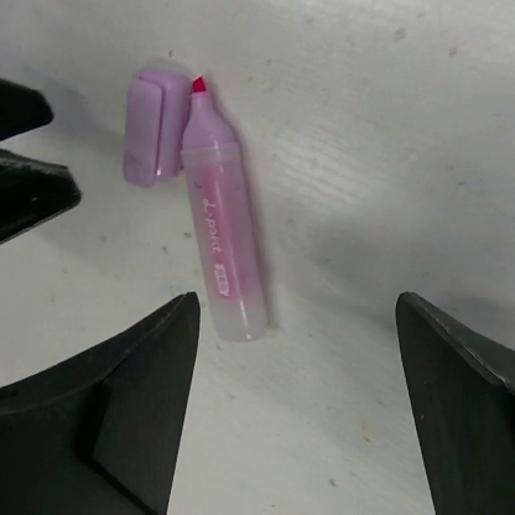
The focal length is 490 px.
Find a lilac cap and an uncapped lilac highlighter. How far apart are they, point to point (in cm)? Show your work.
Lilac cap: at (154, 128), depth ≈ 18.2 cm
Uncapped lilac highlighter: at (222, 223), depth ≈ 18.2 cm
Offset across the image ≈ 4.4 cm
Depth offset = 18.2 - 18.2 = 0.0 cm
Total distance = √(offset across the image² + depth offset²) = √(4.4² + 0.0²) = 4.4 cm
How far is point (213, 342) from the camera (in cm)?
21.5
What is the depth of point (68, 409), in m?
0.067
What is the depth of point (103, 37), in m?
0.202
